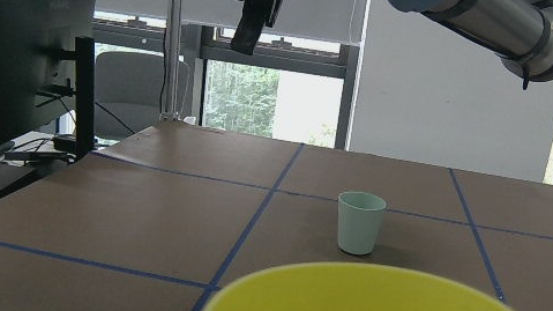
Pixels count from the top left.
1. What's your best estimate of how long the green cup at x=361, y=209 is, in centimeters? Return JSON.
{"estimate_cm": 10.3}
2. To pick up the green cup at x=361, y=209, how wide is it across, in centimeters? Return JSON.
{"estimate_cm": 6.5}
